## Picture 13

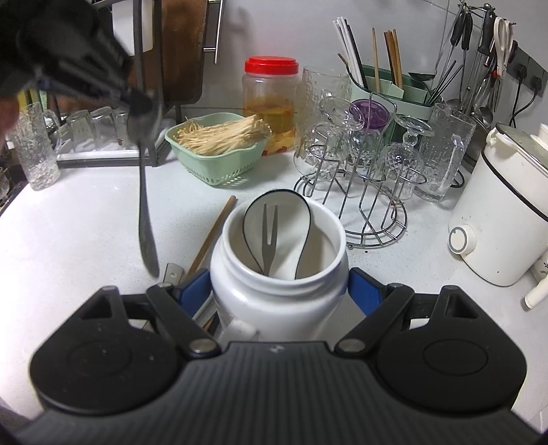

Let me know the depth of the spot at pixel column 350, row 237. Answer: 30.8 centimeters from the camera.
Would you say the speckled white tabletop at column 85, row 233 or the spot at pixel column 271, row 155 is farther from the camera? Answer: The spot at pixel column 271, row 155 is more distant.
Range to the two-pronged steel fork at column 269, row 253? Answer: It's roughly 14.7 centimeters from the lens.
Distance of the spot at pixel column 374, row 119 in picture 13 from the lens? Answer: Close to 29.4 centimeters.
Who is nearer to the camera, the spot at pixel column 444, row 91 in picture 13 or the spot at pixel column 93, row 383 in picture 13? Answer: The closer one is the spot at pixel column 93, row 383 in picture 13.
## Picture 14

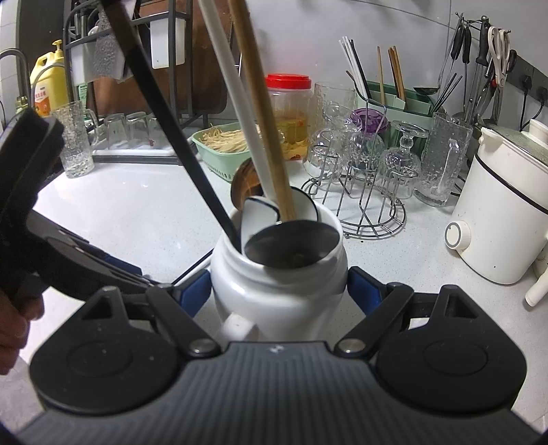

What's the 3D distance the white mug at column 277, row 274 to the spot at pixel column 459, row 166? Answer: I'd say 38.2 centimeters.
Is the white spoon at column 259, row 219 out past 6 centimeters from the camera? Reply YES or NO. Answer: YES
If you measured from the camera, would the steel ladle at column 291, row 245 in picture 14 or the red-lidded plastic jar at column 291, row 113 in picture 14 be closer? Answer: Looks like the steel ladle.
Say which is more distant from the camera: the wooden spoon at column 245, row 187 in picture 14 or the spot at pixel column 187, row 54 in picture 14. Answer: The spot at pixel column 187, row 54 in picture 14 is more distant.
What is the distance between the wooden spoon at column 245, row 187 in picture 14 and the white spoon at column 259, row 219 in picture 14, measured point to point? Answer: approx 2.1 centimeters
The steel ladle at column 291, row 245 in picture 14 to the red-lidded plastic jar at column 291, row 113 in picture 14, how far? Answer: Around 41.5 centimeters.
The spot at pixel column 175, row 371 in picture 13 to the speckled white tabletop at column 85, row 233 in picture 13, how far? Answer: Roughly 32.8 centimeters in a straight line.
